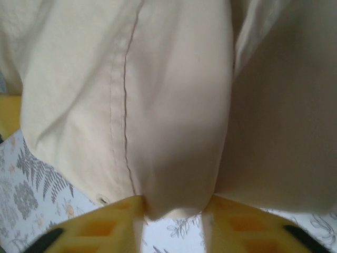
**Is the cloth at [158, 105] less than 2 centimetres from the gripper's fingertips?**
no

